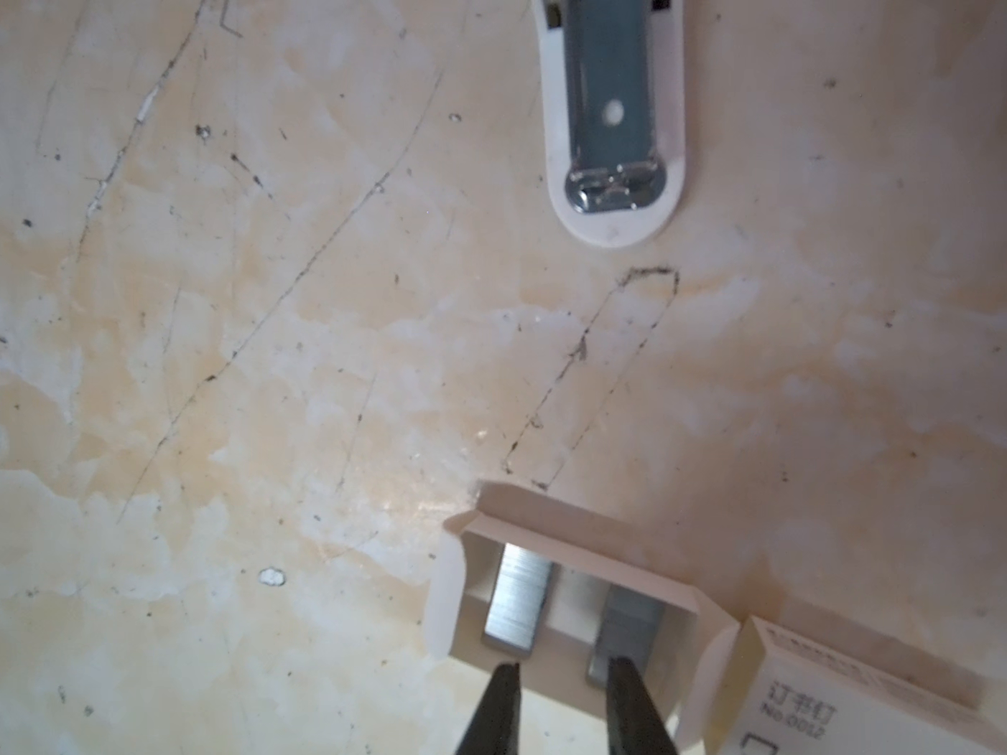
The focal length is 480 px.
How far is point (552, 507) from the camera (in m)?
0.117
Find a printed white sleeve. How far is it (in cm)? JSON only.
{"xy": [860, 738], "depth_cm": 9.7}
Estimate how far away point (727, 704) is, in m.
0.105
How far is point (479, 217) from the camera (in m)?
0.109
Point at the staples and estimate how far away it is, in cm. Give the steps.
Pixel: (521, 596)
Edge pixels: (492, 593), (543, 608)
Size in pixels = √((543 - 492)² + (608 - 593)²) = 53 px
Physical size ≈ 1.2 cm
Distance = focal length × physical size / size in pixels = 480 × 1.2 / 53 = 10.9 cm
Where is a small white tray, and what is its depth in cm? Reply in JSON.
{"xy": [577, 522], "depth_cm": 11.7}
